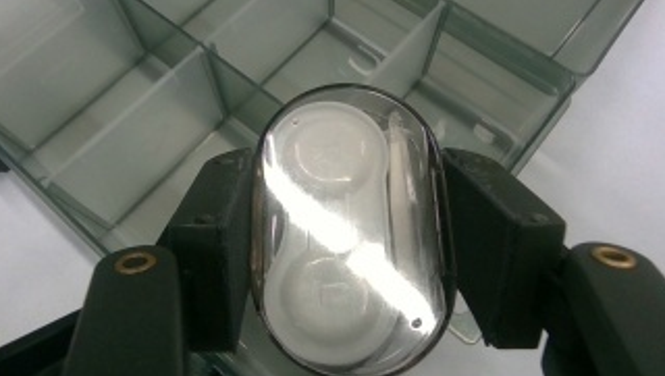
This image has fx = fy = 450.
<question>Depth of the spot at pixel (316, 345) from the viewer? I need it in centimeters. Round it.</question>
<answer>Around 8 cm.</answer>
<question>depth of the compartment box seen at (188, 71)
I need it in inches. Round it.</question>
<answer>Roughly 6 in from the viewpoint.</answer>
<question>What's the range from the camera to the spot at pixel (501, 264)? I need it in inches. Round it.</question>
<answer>I'd estimate 3 in.</answer>
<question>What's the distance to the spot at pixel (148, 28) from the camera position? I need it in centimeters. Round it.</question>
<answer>16 cm or so.</answer>
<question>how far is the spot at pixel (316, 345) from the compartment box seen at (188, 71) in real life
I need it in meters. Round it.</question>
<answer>Roughly 0.10 m.</answer>
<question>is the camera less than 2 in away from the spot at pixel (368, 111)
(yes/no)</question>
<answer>no</answer>
